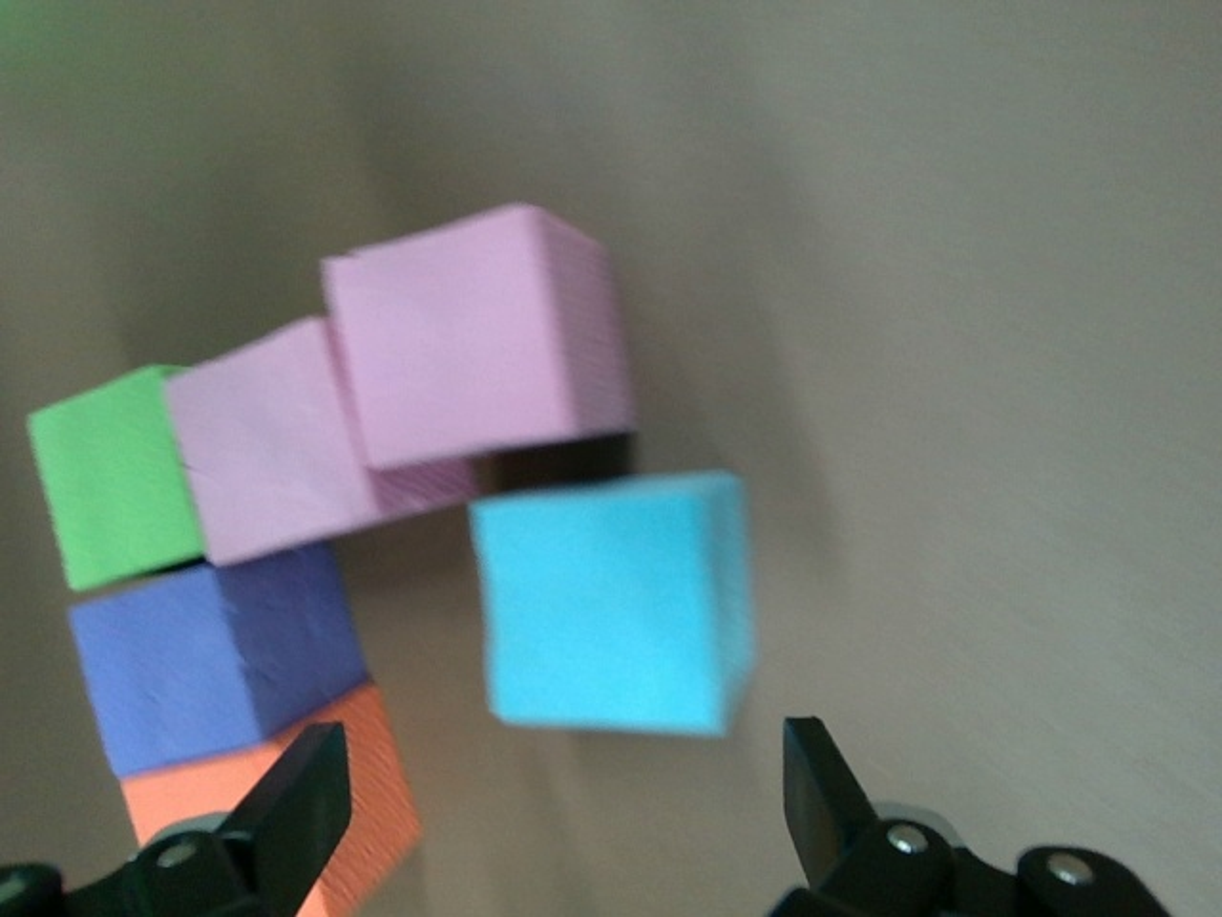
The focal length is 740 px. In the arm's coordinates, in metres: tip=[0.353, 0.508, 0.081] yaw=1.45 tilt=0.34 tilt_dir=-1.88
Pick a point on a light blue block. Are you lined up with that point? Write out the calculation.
Light blue block: at (611, 604)
Spot straight below the gripper: (607, 687)
Gap right in the picture ≈ 0.001 m
Gap up in the picture ≈ 0.021 m
Picture right, in the arm's axes = (cos(yaw), sin(yaw)) = (cos(1.45), sin(1.45)) = (0.121, 0.993)
Picture up, in the arm's axes = (-sin(yaw), cos(yaw)) = (-0.993, 0.121)
Move = gap right × picture right + gap up × picture up = 0.001 × (0.121, 0.993) + 0.021 × (-0.993, 0.121) = (-0.021, 0.004) m
Target = tip + move = (0.353, 0.508) + (-0.021, 0.004) = (0.332, 0.512) m
Length of the move = √((-0.021)² + 0.004²) = 0.021 m
Lined up (within 0.02 m)? 0.021 ≥ 0.02, so no
